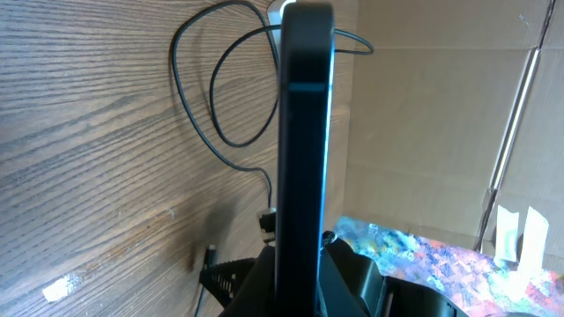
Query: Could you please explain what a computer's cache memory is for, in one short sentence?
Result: It keeps frequently used data close to the processor so it can be reached quickly.
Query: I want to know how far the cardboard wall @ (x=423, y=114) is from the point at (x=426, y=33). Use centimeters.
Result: 22.4 cm.
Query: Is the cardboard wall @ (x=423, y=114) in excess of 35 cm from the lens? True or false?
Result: True.
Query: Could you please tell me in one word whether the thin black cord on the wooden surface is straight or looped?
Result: Looped
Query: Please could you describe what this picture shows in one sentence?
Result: A close view from a gripper shows a dark upright object in the centre, a black cable on a wood-grain surface to the left, and brown cardboard with colourful patterned material to the right.
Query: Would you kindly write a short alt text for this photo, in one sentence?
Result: A black gripper and a tall dark object above a wood-grain surface with a looped black cable.
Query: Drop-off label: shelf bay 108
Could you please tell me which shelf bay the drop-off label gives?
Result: Shelf bay 108
